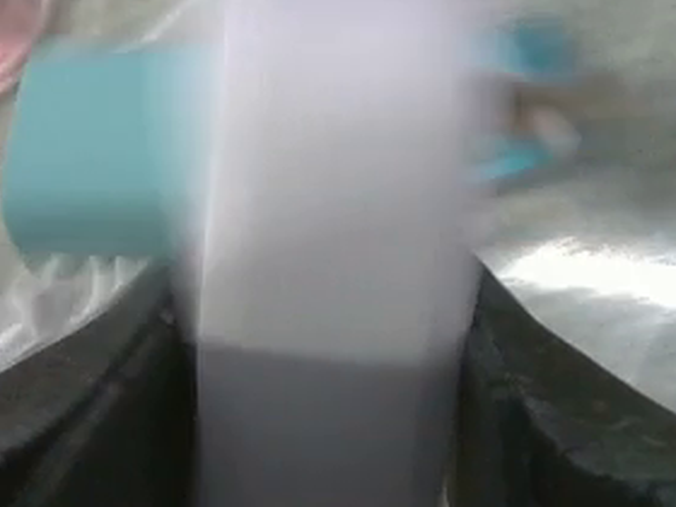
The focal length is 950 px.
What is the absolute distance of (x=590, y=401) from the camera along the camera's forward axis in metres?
0.09

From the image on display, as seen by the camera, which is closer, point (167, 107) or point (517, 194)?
point (167, 107)

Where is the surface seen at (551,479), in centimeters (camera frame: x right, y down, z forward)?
(1.3, 1.4, 6.0)

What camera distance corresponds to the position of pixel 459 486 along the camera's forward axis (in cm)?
10.8

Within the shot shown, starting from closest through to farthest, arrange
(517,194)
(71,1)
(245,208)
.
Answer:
(245,208) → (517,194) → (71,1)

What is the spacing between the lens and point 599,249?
1.038ft

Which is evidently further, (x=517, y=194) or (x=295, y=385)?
(x=517, y=194)

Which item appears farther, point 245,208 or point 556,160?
point 556,160

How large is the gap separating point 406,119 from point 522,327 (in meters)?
0.03

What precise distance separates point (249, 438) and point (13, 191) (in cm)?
8.1

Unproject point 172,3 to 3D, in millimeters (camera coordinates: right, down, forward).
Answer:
(-72, -109, 406)

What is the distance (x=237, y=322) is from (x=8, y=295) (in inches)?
17.62

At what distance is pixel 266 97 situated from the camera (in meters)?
0.10

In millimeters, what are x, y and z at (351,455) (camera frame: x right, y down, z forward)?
(2, 24, 116)

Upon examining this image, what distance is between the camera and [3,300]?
1.729ft

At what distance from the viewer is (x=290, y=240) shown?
4.05 inches

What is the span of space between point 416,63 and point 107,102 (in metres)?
0.09

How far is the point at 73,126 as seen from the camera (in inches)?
6.79

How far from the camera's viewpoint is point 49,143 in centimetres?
17.2

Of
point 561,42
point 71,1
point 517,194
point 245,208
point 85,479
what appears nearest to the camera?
point 85,479

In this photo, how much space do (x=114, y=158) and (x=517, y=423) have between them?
0.353 feet

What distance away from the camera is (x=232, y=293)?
0.347 ft
